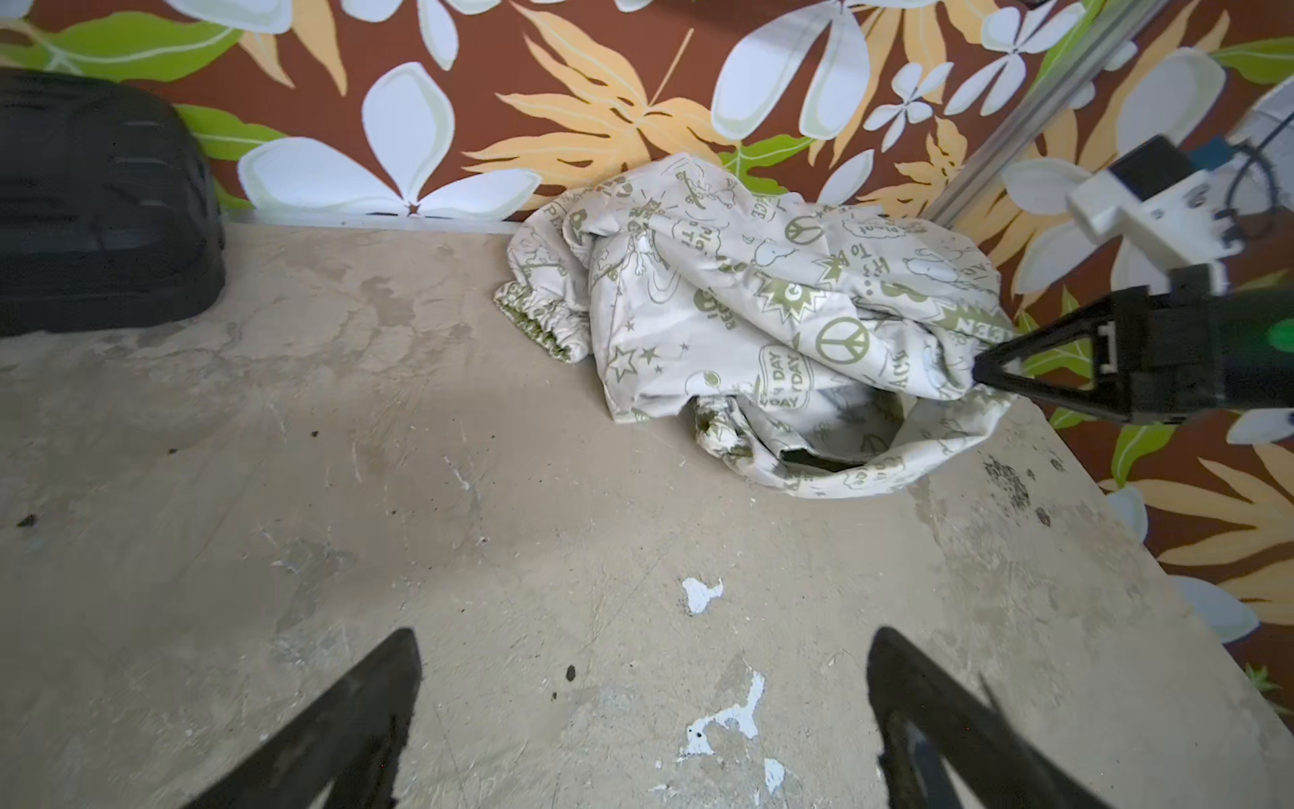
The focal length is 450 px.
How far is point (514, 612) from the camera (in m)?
0.26
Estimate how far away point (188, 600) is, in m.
0.21
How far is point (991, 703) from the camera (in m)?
0.33
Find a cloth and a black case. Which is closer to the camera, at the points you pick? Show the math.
Cloth: at (784, 310), depth ≈ 30.1 cm
Black case: at (110, 212), depth ≈ 22.9 cm
Depths: 22.9 < 30.1
Answer: black case
